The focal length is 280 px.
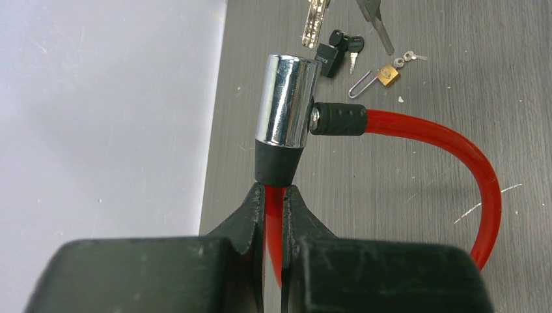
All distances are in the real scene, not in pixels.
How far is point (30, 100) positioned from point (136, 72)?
21.8 centimetres

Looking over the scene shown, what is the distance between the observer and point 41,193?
1.756 feet

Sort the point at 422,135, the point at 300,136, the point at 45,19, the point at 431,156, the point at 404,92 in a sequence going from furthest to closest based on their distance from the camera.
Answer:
the point at 45,19
the point at 404,92
the point at 431,156
the point at 422,135
the point at 300,136

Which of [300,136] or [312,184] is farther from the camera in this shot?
[312,184]

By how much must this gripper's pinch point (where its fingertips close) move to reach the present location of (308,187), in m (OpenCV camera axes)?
(0.061, 0.034, 0.352)

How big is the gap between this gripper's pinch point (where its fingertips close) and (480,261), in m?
0.194

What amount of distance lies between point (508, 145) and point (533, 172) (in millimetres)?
37

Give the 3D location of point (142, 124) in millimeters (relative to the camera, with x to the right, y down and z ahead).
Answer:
(-320, -81, 676)

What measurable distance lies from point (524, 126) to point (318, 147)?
279mm

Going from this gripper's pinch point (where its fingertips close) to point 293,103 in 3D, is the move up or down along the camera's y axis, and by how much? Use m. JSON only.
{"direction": "up", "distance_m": 0.042}

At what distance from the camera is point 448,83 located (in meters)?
0.371

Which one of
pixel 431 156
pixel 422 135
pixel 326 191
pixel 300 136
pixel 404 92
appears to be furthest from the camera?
pixel 326 191

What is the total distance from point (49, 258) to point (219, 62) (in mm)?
616

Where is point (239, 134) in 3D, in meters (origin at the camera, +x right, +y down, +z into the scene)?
(-0.086, -0.057, 0.678)

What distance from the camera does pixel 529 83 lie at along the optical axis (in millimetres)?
311

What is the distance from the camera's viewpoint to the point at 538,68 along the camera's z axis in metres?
0.308

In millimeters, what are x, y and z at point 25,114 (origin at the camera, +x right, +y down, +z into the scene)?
(-477, -84, 531)

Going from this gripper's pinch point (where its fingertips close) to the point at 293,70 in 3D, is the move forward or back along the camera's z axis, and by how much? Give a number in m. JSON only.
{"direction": "back", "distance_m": 0.031}

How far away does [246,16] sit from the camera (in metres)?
0.758

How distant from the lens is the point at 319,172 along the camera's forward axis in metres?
0.492

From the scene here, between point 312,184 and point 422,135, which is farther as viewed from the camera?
point 312,184

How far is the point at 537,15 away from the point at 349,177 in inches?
11.61

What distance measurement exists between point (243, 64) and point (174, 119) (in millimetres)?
228

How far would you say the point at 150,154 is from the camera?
682 mm

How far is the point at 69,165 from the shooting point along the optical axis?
22.41 inches

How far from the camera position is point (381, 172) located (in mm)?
412
